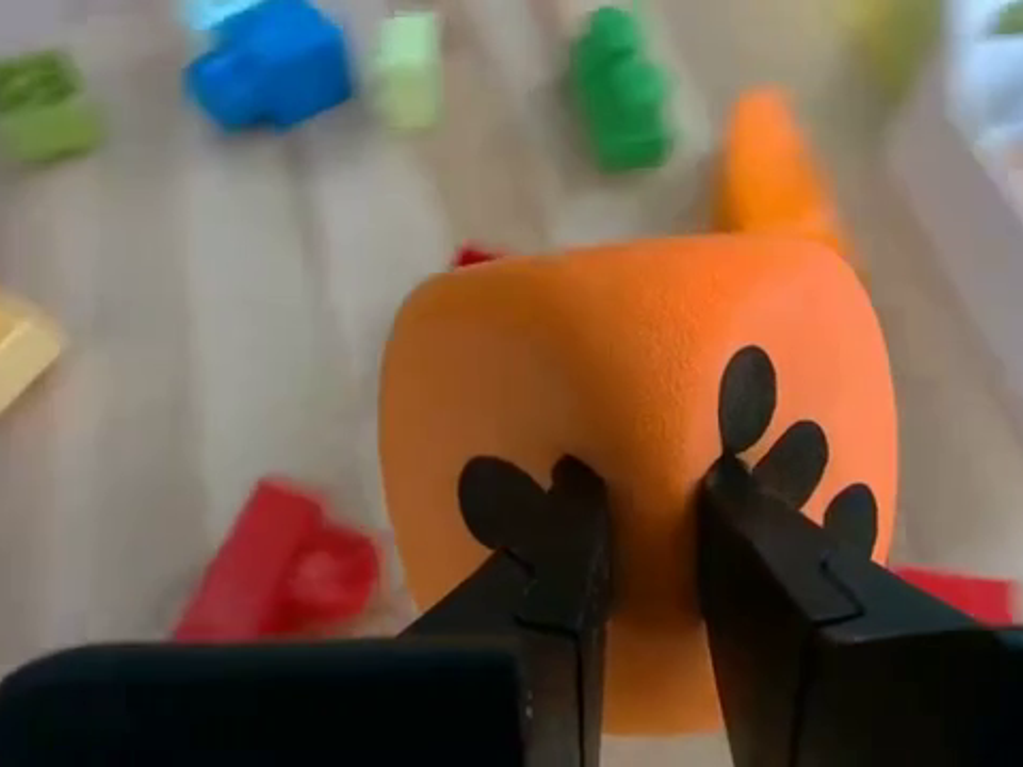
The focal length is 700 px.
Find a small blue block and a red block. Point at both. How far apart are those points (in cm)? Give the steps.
Small blue block: pixel (273, 73), depth ≈ 26.4 cm
Red block: pixel (293, 572), depth ≈ 18.5 cm
Gap in the image plane ≈ 17.4 cm
Depth gap = 26.4 - 18.5 = 7.9 cm
Total distance = √(gap in the image plane² + depth gap²) = √(17.4² + 7.9²) = 19.1 cm
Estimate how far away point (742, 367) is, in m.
0.106
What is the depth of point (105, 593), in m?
0.199
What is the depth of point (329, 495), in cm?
22.1
